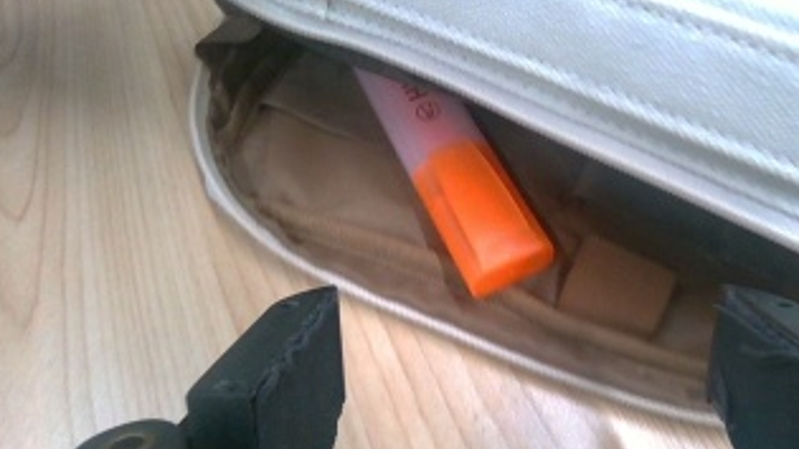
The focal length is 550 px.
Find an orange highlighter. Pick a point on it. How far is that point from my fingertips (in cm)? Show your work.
Where the fingertips would meet: at (522, 320), depth: about 11.2 cm
Orange highlighter: at (467, 199), depth: about 14.6 cm
Ahead = object depth - fingertip depth = 14.6 - 11.2 = 3.4 cm
Right of the fingertips: about -1.2 cm
Down from the fingertips: about -3.0 cm
Straight-line distance = sqrt(ahead^2 + right^2 + down^2) = sqrt(3.4^2 + (-1.2)^2 + (-3.0)^2) = 4.7 cm
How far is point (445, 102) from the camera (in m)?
0.157
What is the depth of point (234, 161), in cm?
17.9
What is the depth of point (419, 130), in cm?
15.4
